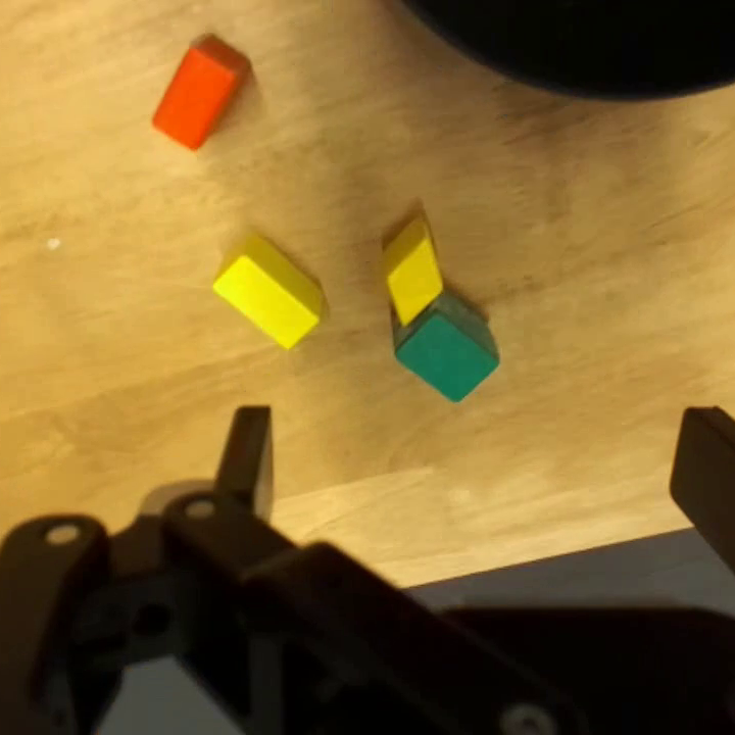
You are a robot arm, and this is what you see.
Of the bowl and the yellow brick, the one with the larger depth is the yellow brick.
Of the green block at (x=449, y=353) and the orange block at (x=201, y=94), the more distant from the viewpoint is the green block.
The yellow brick measures 3.9 cm across.
The breadth of the yellow diamond is about 1.9 cm.
